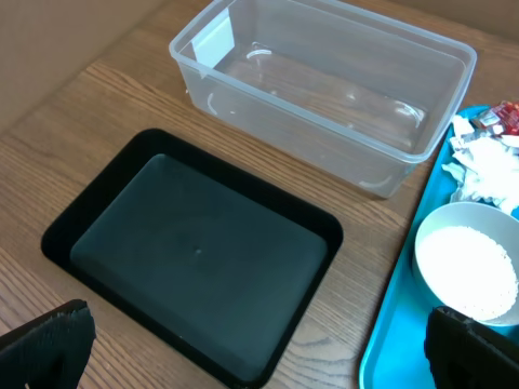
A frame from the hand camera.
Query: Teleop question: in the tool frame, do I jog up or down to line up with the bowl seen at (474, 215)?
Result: To aim directly at the bowl seen at (474, 215), the end effector must shift, in its own frame, down.
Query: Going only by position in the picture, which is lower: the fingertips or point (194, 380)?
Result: Point (194, 380) is lower in the picture.
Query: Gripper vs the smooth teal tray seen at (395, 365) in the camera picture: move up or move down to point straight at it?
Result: Looks like down.
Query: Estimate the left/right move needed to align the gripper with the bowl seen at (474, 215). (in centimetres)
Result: Approximately 22.0 cm right.
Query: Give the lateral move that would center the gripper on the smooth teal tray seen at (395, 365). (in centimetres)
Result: Probably 12.6 cm right.
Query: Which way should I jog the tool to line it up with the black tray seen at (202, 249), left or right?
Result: I'd say left.
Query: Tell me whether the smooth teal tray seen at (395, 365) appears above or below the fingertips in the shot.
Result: In the shot, the smooth teal tray seen at (395, 365) is below the fingertips.
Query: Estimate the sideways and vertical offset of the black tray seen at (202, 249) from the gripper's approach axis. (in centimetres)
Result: The gripper should go 6.5 cm left and 15.3 cm down.
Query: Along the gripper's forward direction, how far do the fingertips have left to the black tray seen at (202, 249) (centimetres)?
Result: 25.3 cm or so.
